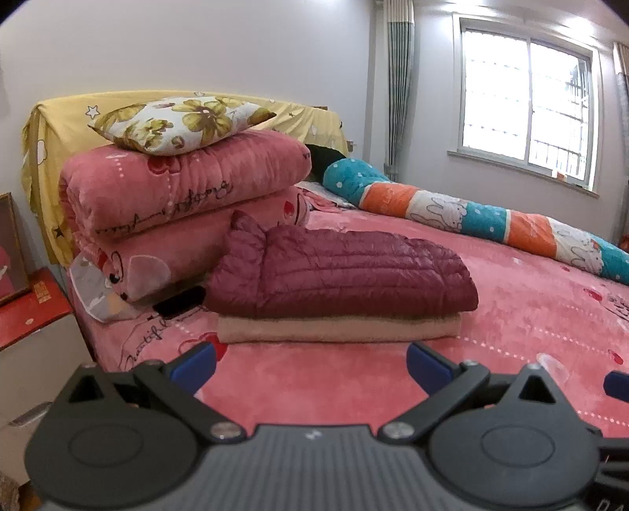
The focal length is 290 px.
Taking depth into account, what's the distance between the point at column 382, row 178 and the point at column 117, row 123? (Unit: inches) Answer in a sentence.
The straight-line distance between the point at column 382, row 178 and the point at column 117, row 123 is 48.6 in.
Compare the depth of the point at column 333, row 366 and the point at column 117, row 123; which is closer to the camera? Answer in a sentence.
Of the point at column 333, row 366 and the point at column 117, row 123, nearest the camera position is the point at column 333, row 366.
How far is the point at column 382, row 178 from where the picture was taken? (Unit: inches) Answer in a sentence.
Looking through the camera, the point at column 382, row 178 is about 56.1 in away.
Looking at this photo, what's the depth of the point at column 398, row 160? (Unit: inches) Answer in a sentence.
The point at column 398, row 160 sits 96.8 in from the camera.
